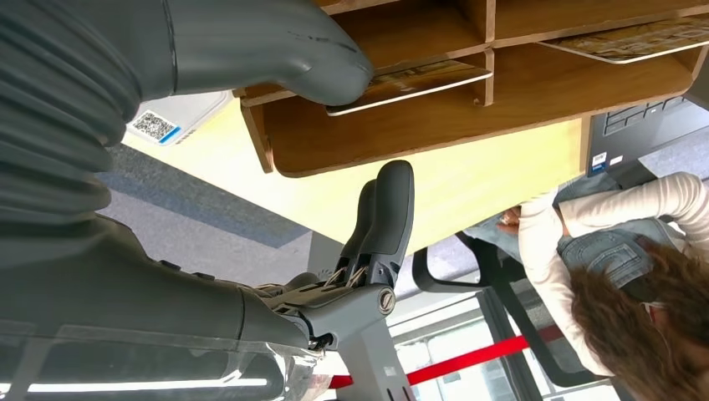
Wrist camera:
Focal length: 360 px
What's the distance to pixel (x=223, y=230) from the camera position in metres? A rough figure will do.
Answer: 2.0 m, roughly.
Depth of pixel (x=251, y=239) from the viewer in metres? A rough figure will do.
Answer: Maybe 2.2 m.
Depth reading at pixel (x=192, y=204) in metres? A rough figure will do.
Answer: The camera is 1.8 m from pixel (x=192, y=204).
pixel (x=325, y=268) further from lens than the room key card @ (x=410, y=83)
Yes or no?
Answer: Yes.
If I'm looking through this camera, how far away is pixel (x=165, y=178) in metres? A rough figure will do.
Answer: It's roughly 1.6 m from the lens.
